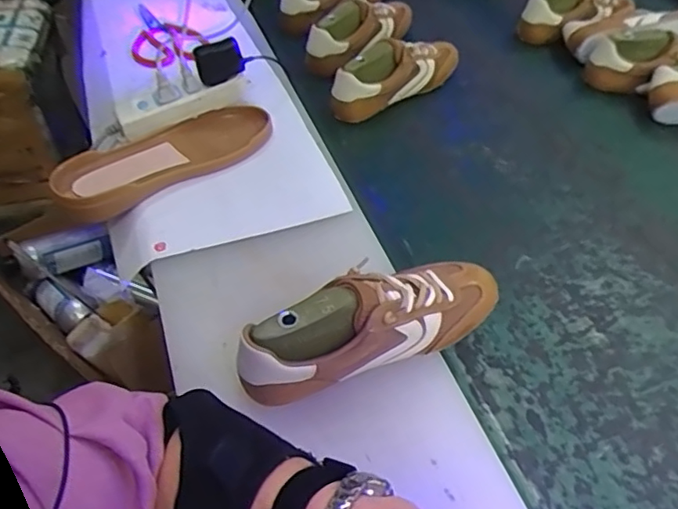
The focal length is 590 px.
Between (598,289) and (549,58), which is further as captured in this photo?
(549,58)

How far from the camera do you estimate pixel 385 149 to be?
84.3 centimetres

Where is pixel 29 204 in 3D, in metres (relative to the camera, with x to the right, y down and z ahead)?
(-0.694, -0.111, 1.313)

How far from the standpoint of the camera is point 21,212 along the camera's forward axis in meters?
1.328

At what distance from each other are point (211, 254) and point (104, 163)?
0.602 ft

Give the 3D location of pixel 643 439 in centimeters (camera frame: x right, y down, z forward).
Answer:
(29.0, 17.6, 55.8)

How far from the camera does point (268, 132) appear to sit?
754 millimetres

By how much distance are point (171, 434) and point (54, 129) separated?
40.92 inches

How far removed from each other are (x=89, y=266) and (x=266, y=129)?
2.468ft

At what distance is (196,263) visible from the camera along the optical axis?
621 mm

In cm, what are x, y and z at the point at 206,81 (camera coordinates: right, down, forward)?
(-17.5, -22.9, 77.3)

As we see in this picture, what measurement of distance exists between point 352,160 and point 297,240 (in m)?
0.214

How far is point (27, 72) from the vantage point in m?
1.095

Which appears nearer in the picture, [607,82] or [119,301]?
[607,82]

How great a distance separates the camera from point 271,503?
0.318 meters

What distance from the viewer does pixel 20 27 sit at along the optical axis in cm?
116.2

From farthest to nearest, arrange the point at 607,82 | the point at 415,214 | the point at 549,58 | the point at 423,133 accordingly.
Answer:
the point at 549,58
the point at 607,82
the point at 423,133
the point at 415,214

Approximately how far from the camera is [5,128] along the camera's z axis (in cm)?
114.7

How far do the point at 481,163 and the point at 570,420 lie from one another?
393 mm

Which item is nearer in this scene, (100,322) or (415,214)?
(415,214)

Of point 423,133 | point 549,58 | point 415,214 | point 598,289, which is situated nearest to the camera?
point 598,289

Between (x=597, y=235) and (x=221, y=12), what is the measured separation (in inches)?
27.68

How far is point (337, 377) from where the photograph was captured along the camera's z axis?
50.5 cm
